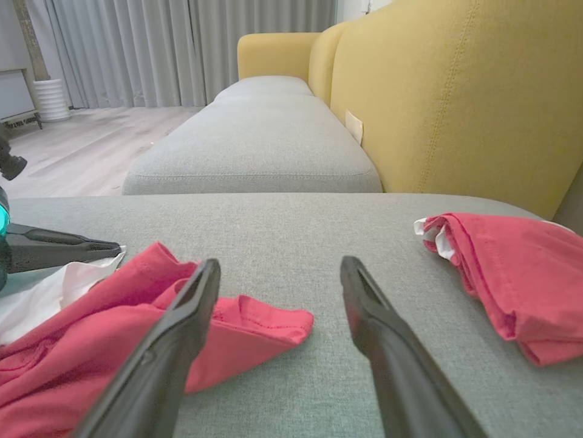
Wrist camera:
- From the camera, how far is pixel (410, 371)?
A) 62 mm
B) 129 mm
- A
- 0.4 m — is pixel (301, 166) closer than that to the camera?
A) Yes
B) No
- B
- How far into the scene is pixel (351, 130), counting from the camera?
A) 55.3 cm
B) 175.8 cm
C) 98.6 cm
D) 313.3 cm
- C
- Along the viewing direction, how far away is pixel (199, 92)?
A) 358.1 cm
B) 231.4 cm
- A
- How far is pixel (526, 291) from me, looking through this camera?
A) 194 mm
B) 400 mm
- A
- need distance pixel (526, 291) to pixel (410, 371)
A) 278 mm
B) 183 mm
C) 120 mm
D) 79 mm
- B
